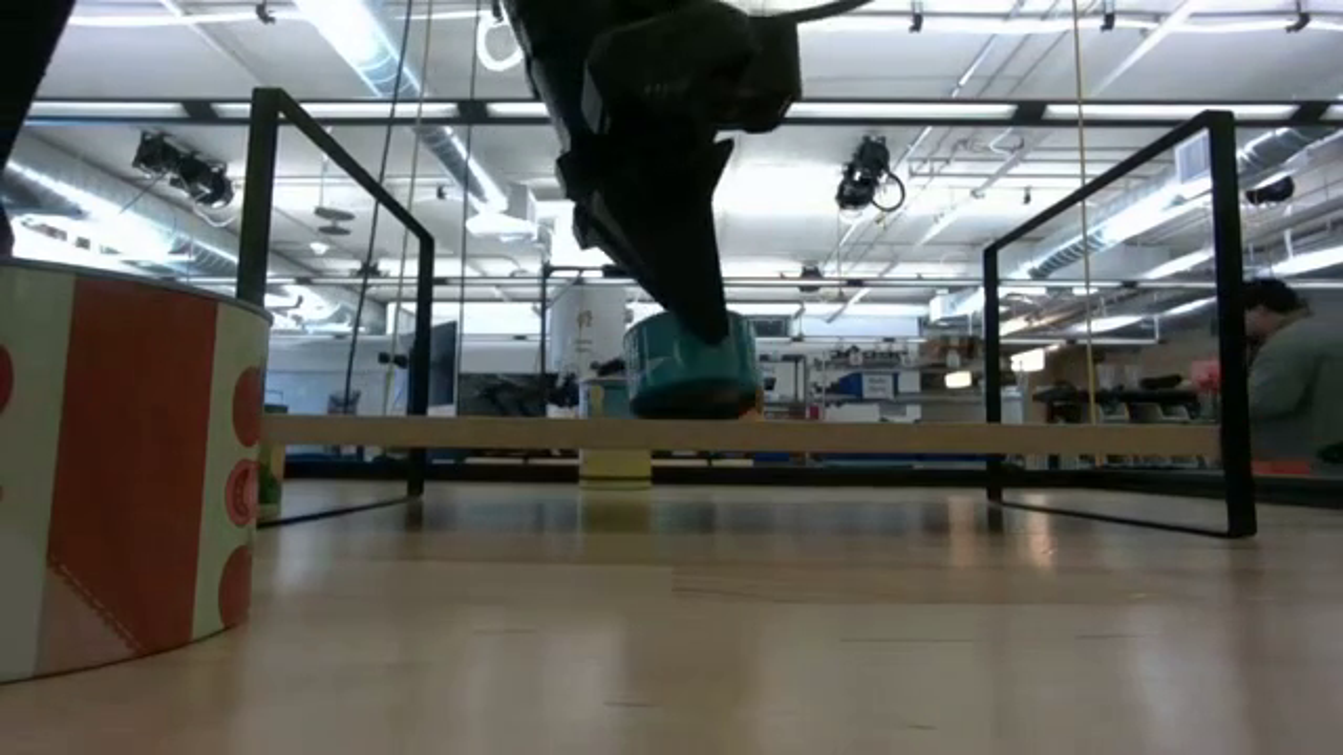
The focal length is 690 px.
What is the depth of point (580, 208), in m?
0.348
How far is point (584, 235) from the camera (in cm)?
35.2
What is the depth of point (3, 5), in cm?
35.8
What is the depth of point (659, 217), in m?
0.279
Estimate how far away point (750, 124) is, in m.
0.330
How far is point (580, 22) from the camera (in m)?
0.270
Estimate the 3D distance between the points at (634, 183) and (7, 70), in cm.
37.6
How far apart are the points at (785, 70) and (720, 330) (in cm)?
11.2
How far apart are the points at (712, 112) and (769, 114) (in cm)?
2.8
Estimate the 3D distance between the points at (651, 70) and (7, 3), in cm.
39.0
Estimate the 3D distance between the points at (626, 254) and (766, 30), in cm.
11.0
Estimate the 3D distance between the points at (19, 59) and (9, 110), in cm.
2.8
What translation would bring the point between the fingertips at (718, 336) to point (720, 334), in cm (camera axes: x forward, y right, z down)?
-0.9, 0.0, 0.0
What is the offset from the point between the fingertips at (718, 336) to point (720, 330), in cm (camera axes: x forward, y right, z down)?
-0.9, 0.0, -0.2
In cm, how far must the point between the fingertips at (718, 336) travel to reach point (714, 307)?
1.7
